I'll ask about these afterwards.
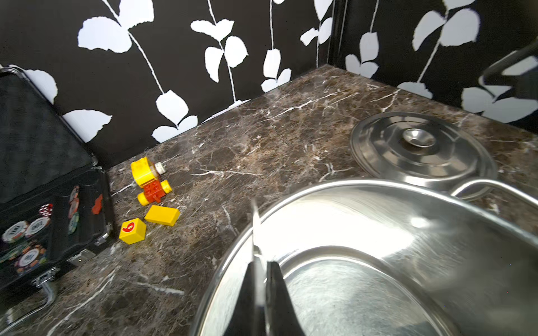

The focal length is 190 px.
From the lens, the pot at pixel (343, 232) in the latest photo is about 19.6 centimetres away.
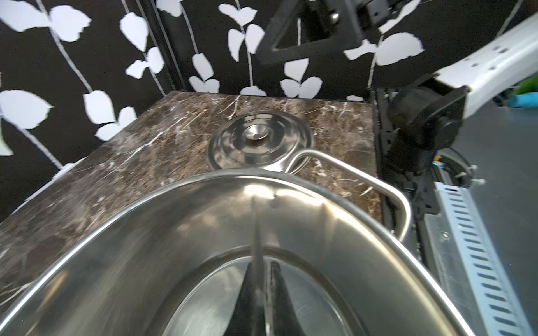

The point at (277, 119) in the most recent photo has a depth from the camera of 50.2 centimetres.
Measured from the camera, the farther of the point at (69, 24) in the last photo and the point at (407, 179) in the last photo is the point at (69, 24) in the last photo.
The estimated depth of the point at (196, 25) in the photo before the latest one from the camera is 46.9 centimetres.
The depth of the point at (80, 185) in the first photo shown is 41.2 centimetres.
